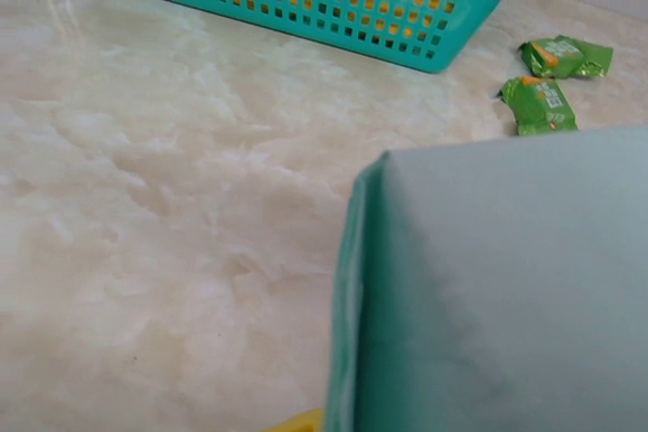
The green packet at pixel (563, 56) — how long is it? approximately 0.079 m
